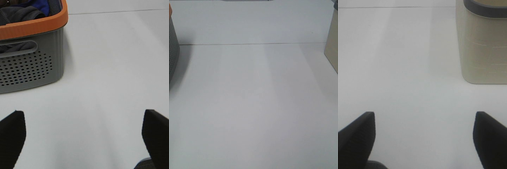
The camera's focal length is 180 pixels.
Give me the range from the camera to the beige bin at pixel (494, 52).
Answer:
35.4 cm
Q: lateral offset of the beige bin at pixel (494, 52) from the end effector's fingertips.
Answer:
14.6 cm right
